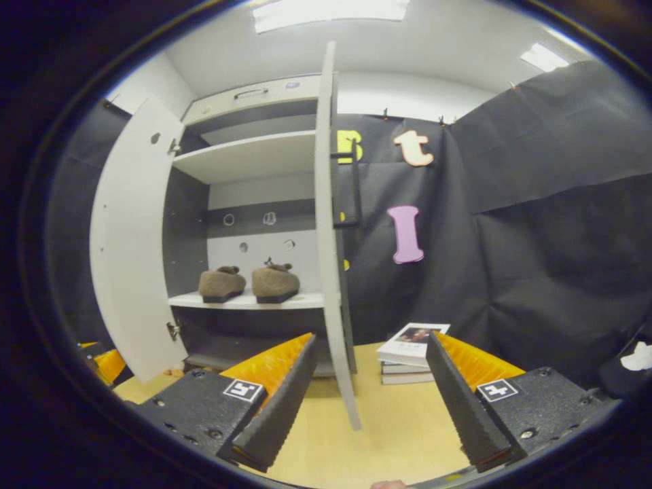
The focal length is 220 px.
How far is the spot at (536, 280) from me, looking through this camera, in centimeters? 62.2 cm
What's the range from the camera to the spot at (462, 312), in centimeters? 89.1 cm
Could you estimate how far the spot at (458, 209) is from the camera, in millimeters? 916 mm
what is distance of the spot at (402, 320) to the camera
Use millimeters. 917 mm
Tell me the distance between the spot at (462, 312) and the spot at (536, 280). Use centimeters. 43.1 cm
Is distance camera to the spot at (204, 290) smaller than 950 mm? yes
